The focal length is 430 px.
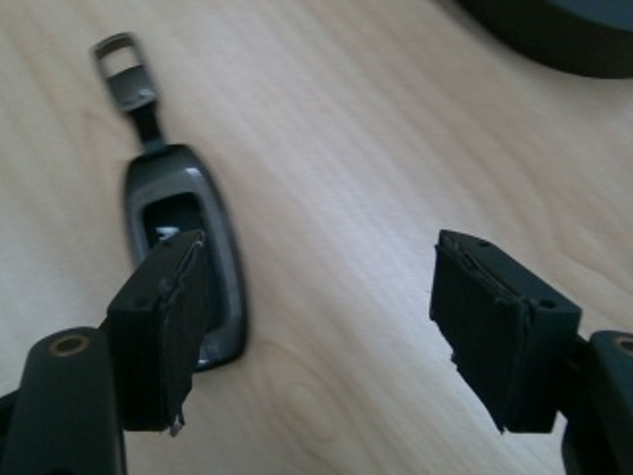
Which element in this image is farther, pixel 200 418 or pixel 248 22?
pixel 248 22

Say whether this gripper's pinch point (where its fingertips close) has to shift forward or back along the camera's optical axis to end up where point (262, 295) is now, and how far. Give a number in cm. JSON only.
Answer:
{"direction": "forward", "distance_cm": 6.2}

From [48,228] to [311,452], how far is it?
0.468 feet

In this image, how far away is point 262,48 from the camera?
197 millimetres

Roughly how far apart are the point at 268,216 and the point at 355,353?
66 mm

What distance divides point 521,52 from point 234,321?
173mm

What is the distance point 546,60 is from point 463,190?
0.071m

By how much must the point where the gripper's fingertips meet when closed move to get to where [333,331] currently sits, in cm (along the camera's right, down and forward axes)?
(0.6, 3.1, 6.0)

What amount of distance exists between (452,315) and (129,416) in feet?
0.214

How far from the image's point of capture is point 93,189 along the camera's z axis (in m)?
0.181

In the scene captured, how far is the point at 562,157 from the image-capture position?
7.55 inches

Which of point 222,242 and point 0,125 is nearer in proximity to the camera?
point 222,242

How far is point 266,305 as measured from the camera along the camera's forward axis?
174 mm

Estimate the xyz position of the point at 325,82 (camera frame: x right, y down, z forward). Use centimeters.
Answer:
(0.4, -7.0, 19.5)

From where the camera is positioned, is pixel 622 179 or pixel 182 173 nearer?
pixel 182 173

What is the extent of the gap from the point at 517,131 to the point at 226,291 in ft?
0.466

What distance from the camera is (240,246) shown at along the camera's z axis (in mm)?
178

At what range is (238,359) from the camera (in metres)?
0.169

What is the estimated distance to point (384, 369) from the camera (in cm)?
17.1

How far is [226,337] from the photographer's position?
0.160 meters

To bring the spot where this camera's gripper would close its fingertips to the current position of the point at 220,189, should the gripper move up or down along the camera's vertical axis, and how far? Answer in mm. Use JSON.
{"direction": "up", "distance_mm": 27}

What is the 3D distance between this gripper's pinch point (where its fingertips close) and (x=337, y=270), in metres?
0.066

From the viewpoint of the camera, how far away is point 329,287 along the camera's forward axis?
17.7 centimetres

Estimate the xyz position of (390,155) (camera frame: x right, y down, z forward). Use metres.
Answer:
(0.032, -0.036, 0.189)

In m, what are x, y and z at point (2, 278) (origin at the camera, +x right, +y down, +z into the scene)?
(-0.133, 0.017, 0.171)
